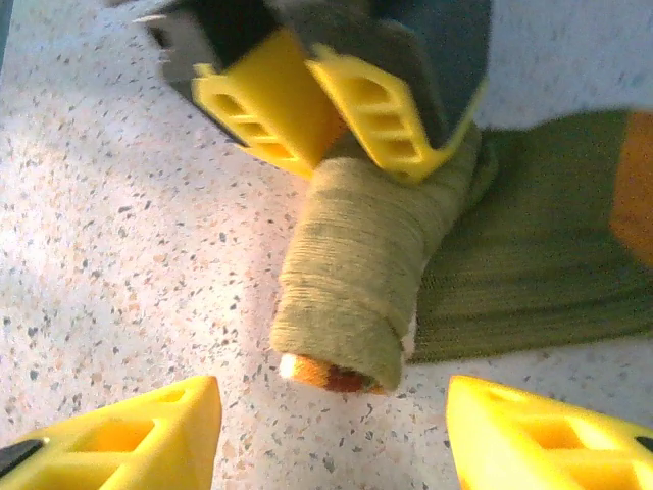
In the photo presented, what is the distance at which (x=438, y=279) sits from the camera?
14.0cm

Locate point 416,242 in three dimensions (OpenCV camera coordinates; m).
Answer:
(0.026, -0.002, 0.117)

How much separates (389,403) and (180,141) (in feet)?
0.47

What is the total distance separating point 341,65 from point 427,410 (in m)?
0.10

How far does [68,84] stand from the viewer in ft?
0.67

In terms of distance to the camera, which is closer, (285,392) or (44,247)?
(285,392)

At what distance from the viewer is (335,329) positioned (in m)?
0.10

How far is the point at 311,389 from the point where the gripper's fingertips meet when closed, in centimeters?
4.4

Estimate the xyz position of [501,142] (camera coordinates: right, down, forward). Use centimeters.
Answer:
(6.9, -4.3, 15.9)

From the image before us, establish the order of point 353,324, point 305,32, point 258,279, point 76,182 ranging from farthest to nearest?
point 76,182 > point 258,279 > point 353,324 > point 305,32

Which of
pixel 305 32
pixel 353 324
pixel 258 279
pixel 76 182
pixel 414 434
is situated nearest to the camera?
pixel 305 32

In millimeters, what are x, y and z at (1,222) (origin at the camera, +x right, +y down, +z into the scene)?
(-143, -12, 173)

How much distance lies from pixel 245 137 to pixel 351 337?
0.239 feet

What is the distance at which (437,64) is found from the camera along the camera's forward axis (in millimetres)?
79

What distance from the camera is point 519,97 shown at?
17.4 cm

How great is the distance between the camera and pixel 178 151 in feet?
0.59

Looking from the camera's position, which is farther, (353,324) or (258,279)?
(258,279)

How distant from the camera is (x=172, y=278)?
155 mm

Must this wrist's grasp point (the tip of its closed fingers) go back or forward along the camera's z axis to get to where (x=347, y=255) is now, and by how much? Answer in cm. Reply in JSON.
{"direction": "forward", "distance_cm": 1.8}

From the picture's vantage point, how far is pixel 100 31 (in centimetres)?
21.7

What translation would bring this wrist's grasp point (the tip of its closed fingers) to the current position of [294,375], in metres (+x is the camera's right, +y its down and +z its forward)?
(-0.011, 0.000, 0.016)

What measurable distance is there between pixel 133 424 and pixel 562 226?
14.2cm

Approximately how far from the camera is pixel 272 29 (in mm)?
112

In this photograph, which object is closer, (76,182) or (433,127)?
(433,127)

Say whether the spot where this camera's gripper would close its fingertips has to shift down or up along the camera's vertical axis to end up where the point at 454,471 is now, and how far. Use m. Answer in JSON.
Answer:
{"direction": "down", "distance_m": 0.033}

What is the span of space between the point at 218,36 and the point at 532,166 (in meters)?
0.12
